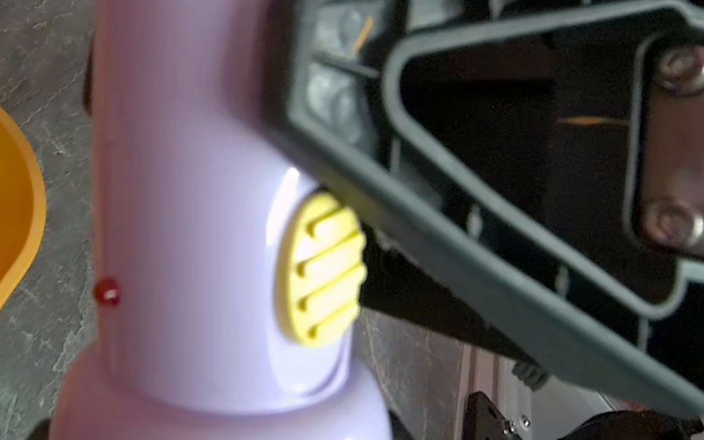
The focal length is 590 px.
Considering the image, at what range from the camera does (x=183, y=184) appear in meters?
0.063

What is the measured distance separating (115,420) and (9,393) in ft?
0.738

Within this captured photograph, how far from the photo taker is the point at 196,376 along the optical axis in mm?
67

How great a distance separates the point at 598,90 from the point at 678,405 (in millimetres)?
44

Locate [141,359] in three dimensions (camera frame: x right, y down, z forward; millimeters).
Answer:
(-24, 15, 67)

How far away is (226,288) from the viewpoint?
6.6 centimetres

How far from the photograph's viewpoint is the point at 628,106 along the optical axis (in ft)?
0.330

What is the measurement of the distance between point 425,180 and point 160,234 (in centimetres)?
3.2

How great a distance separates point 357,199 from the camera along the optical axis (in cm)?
7.0

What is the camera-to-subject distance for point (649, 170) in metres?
0.103

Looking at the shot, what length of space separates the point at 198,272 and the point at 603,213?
0.066 meters

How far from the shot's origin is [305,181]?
6.7 cm

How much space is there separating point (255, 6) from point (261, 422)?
0.043m

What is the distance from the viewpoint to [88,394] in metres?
0.069

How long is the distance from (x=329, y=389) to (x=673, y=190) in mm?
61

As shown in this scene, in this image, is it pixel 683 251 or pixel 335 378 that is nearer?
pixel 335 378

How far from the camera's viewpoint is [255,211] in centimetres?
6.5

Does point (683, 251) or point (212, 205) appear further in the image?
point (683, 251)

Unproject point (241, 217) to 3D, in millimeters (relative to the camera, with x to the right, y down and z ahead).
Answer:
(-12, 0, 65)

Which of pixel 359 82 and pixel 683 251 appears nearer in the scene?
pixel 359 82

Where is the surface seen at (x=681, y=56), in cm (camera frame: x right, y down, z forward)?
(4.8, -2.4, 10.0)
